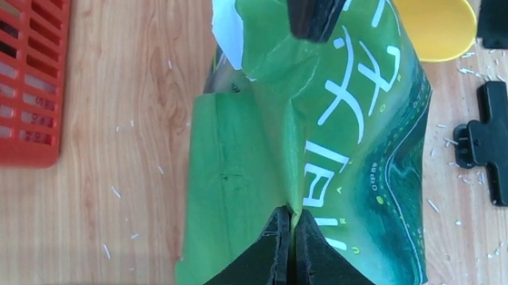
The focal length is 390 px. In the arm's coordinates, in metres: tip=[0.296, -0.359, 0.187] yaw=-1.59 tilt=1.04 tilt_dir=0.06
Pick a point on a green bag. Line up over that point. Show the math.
Green bag: pixel (312, 113)
Spot straight below the gripper: (320, 224)
Error right in the image ≈ 0.008 m (as if seen from straight overhead; perspective puts the point's pixel left of the landing spot)
Error up in the image ≈ 0.036 m
Image right, in the arm's axes = (cos(yaw), sin(yaw)) = (cos(-1.59), sin(-1.59)) = (-0.019, -1.000)
Image up, in the arm's axes = (-sin(yaw), cos(yaw)) = (1.000, -0.019)
Move = error right * image right + error up * image up = 0.008 * (-0.019, -1.000) + 0.036 * (1.000, -0.019) = (0.036, -0.009) m
Goal = tip + move = (0.296, -0.359) + (0.036, -0.009) = (0.332, -0.368) m
Distance to move = sqrt(0.036^2 + (-0.009)^2) = 0.037 m
Lined up before the move (within 0.02 m)? 0.037 >= 0.02, so no
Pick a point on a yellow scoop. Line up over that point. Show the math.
Yellow scoop: pixel (437, 14)
Spot straight below the gripper: (320, 224)
Error right in the image ≈ 0.087 m
Error up in the image ≈ 0.152 m
Image right, in the arm's axes = (cos(yaw), sin(yaw)) = (cos(-1.59), sin(-1.59)) = (-0.019, -1.000)
Image up, in the arm's axes = (-sin(yaw), cos(yaw)) = (1.000, -0.019)
Move = error right * image right + error up * image up = 0.087 * (-0.019, -1.000) + 0.152 * (1.000, -0.019) = (0.150, -0.090) m
Goal = tip + move = (0.296, -0.359) + (0.150, -0.090) = (0.446, -0.449) m
Distance to move = sqrt(0.150^2 + (-0.090)^2) = 0.175 m
Lined up before the move (within 0.02 m)? 0.175 >= 0.02, so no
